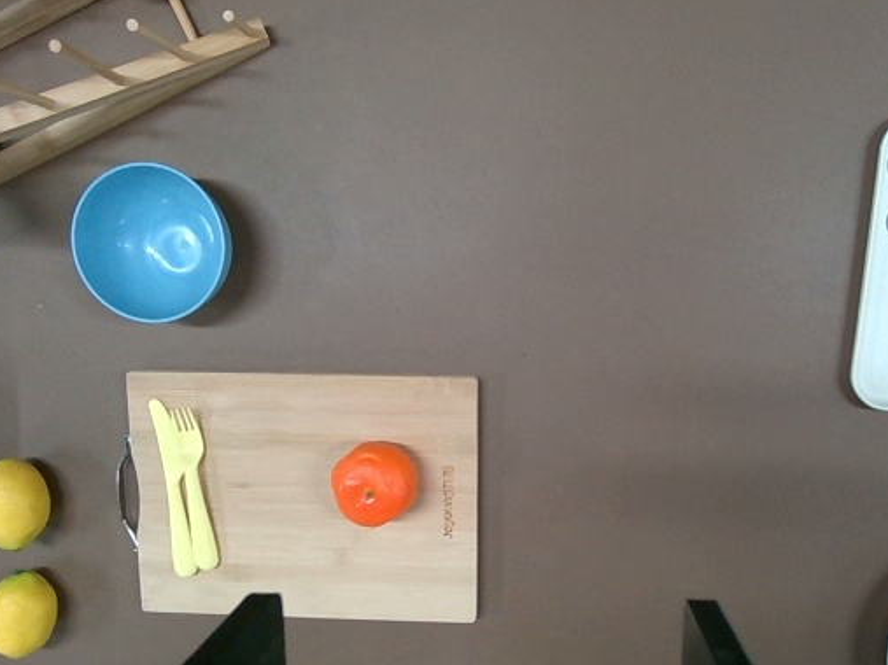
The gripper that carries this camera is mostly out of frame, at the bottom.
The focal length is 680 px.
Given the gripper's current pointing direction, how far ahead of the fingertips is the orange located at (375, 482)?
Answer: 0.414 metres
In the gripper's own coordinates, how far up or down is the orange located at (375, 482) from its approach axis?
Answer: 0.062 metres down
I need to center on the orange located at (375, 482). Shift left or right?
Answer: Left
